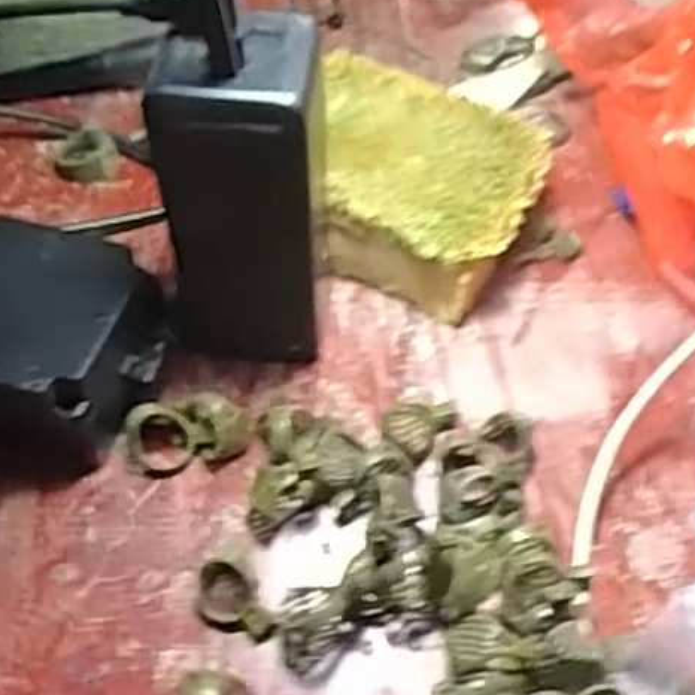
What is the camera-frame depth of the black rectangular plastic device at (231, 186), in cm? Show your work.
Edges: (252, 12), (252, 362)
Actual size parallel to the image plane ≈ 13.1 cm
Apparent size = 362 - 12 = 350 px
Focal length ≈ 980 px
Depth = focal length * actual size / apparent size = 980 * 13.1 / 350 = 36.7 cm
